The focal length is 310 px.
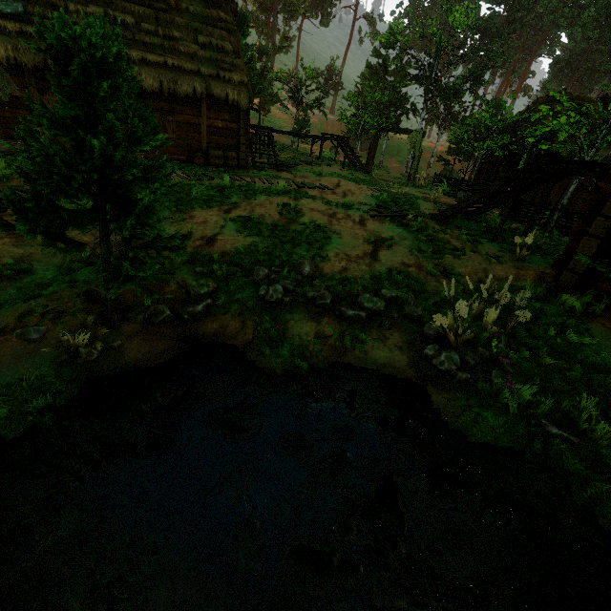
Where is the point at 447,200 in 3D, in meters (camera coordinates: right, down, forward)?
(7.95, -5.92, 17.14)

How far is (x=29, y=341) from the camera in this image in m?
4.23

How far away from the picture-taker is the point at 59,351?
4.19 metres

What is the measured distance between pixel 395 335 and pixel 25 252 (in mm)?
7505

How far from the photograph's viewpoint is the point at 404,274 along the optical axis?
7.12 m

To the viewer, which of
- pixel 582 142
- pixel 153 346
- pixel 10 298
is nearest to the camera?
pixel 153 346

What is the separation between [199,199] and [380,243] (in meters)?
5.98

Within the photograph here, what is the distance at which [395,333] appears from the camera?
591cm

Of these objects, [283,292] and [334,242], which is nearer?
[283,292]

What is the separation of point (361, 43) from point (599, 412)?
6556 cm

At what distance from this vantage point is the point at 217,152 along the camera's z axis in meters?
15.0

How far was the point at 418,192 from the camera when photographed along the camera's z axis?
59.0 feet

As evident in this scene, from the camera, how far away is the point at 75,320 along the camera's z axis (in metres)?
4.57

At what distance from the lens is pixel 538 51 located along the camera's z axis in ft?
167

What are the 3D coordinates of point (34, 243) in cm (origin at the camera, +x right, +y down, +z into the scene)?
(-570, -130, 644)

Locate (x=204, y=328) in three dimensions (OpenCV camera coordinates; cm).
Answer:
(-178, 41, 539)

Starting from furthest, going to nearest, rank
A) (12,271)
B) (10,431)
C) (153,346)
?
1. (12,271)
2. (153,346)
3. (10,431)

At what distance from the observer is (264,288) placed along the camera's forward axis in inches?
234

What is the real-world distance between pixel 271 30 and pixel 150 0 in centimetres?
3926

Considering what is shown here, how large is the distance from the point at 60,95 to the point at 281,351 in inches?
197

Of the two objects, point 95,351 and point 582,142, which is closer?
point 95,351

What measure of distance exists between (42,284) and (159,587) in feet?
16.7
